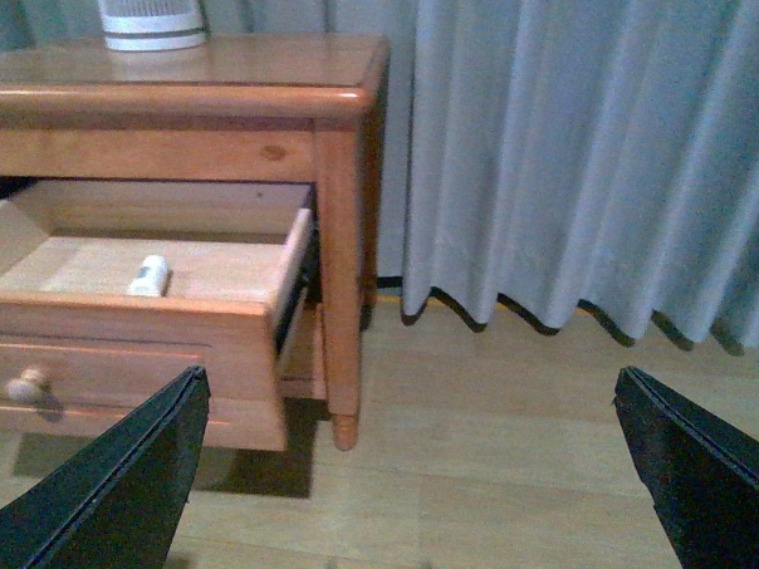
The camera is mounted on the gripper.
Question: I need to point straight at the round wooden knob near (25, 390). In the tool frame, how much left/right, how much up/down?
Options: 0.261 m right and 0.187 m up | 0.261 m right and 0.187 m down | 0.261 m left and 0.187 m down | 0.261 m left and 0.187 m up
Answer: 0.261 m left and 0.187 m down

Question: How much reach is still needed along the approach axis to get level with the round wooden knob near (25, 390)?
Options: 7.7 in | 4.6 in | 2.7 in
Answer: 7.7 in

